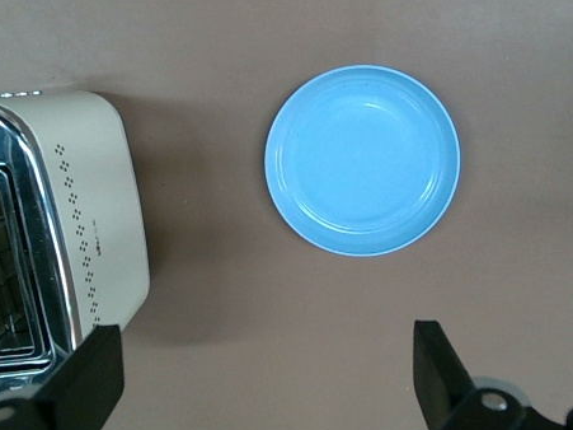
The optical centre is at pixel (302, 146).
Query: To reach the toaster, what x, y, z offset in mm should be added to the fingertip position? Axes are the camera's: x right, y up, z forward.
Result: -185, 46, 184
